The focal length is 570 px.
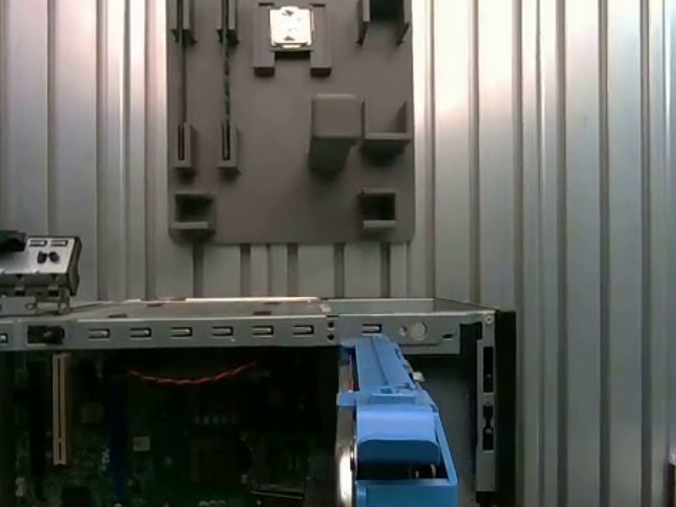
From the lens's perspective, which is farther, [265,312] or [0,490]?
[0,490]

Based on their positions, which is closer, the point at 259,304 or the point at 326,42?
the point at 259,304

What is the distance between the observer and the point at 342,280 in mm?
487

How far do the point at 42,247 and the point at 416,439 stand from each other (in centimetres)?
31.0

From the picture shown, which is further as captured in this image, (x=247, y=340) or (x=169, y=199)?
(x=169, y=199)

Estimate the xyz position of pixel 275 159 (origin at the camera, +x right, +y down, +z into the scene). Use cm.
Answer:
(-5.2, -7.9, 47.8)

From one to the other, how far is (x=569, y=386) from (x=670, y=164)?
22.2cm

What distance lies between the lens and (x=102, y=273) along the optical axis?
1.560ft

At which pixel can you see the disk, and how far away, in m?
(390, 463), 0.114 m

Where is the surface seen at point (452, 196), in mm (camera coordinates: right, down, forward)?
(100, -50, 495)

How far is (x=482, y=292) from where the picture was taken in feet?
1.62

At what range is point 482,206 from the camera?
496 mm

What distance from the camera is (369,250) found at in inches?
19.24

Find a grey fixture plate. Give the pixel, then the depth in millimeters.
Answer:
(290, 113), 478 millimeters

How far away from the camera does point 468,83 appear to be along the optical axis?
19.69 inches

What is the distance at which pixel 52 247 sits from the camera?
34.9 centimetres

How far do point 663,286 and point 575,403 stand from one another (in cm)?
13.4

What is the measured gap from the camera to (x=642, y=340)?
0.50 metres

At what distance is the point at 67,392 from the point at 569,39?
0.52m
